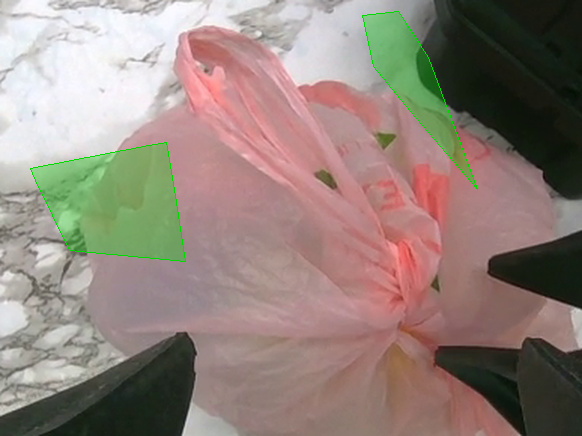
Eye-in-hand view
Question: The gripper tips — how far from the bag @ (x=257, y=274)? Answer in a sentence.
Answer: The bag @ (x=257, y=274) lies roughly 127 millimeters from the fingertips.

